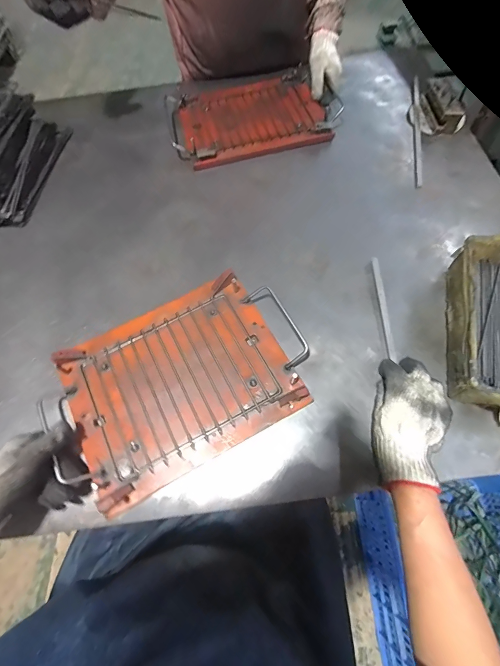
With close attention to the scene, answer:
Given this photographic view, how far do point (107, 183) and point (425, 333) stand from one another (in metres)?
0.65

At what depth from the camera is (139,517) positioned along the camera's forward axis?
43.2 centimetres

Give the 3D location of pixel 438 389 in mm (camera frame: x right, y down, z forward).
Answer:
(238, 72, 420)

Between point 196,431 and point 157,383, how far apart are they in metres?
0.09

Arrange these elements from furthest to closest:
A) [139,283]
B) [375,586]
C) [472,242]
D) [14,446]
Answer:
1. [375,586]
2. [139,283]
3. [472,242]
4. [14,446]

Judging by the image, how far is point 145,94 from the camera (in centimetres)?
81.8

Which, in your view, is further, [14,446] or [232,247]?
[232,247]

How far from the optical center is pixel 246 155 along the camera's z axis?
2.239 feet

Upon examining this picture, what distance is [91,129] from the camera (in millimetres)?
798

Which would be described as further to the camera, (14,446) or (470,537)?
(470,537)

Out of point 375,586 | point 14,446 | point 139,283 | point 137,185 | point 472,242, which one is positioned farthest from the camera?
point 375,586

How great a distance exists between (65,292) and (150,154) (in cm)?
35.2

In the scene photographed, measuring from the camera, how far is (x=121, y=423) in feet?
1.51

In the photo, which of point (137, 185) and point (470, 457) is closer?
point (470, 457)

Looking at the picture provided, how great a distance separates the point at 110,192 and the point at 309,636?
2.519 feet

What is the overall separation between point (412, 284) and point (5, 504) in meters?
0.62

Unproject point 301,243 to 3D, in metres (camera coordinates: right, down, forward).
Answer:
(0.090, -0.157, 0.584)

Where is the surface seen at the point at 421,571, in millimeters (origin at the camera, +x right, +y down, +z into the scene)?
(167, 232, 324)

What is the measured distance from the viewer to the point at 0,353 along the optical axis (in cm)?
53.1

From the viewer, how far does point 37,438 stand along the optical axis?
410 millimetres

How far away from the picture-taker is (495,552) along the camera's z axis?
0.93 m

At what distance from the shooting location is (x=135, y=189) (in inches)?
25.78

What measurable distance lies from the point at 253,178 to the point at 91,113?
49.7 centimetres
